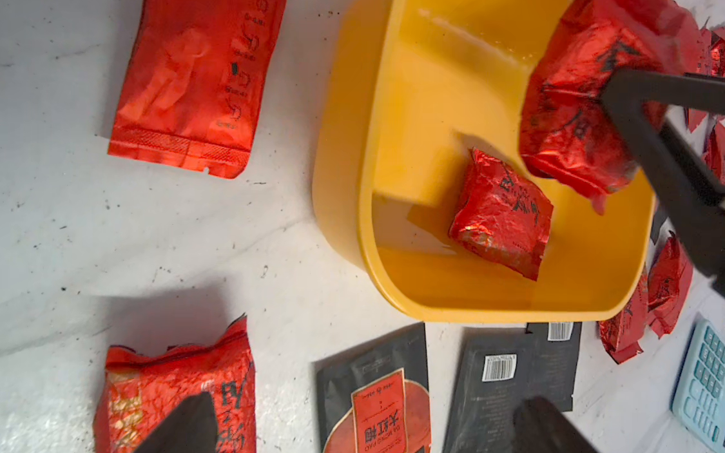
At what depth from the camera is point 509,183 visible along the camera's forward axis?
0.265 metres

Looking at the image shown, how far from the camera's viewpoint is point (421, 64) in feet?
0.795

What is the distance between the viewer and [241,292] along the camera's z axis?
0.686 ft

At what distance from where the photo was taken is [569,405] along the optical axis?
389 millimetres

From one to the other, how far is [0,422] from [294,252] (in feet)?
0.400

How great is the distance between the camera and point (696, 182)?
177mm

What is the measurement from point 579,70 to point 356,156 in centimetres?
10.3

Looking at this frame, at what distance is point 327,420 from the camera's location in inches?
9.63

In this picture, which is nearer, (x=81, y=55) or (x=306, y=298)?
(x=81, y=55)

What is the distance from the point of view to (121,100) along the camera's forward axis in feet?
0.525

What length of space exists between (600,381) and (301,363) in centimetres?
33.1

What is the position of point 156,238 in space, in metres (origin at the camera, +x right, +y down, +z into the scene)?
(-0.086, 0.004, 0.184)

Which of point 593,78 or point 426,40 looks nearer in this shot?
point 593,78

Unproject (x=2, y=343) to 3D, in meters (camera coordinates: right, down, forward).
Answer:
(-0.127, 0.038, 0.162)

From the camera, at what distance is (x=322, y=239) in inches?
8.99

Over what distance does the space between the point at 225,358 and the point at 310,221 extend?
0.232ft

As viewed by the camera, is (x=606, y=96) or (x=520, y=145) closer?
(x=606, y=96)
